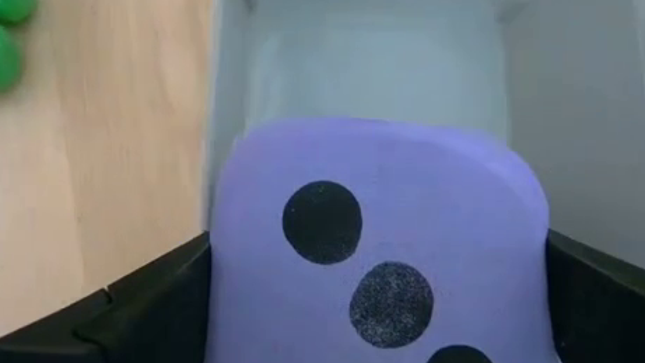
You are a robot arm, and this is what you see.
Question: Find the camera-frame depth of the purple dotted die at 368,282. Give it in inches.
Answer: 3.9 in

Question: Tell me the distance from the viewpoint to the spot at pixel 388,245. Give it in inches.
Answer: 3.9 in

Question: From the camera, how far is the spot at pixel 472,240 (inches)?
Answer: 3.9 in

